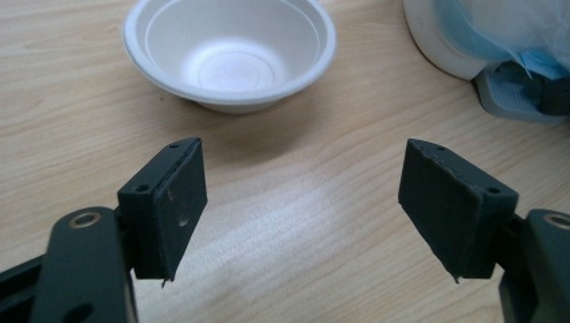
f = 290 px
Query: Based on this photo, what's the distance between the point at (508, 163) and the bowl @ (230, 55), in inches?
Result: 9in
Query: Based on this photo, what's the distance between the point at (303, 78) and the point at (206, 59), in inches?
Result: 4in
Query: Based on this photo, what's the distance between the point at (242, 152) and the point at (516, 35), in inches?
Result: 8in
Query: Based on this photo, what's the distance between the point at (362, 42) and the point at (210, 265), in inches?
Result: 9in
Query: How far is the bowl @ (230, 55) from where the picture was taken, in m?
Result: 0.23m
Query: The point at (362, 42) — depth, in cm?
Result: 27cm
